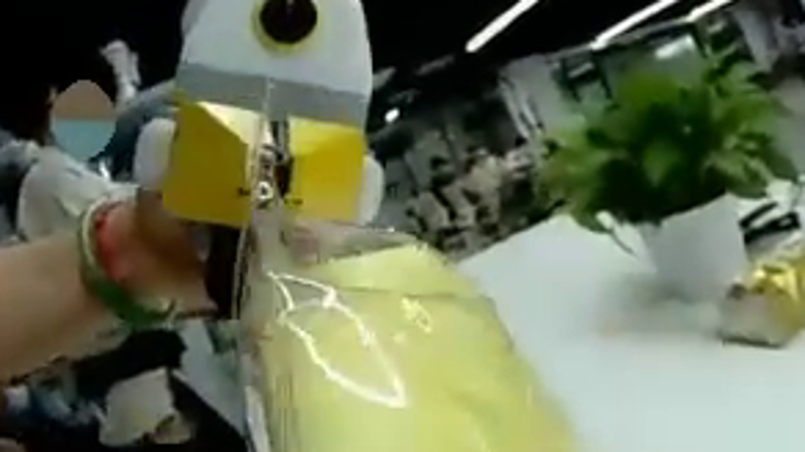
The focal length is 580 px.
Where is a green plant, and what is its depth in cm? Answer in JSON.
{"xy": [685, 141], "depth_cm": 69.1}
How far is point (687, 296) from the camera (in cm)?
76.8
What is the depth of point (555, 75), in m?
5.362
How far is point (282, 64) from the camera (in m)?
0.202
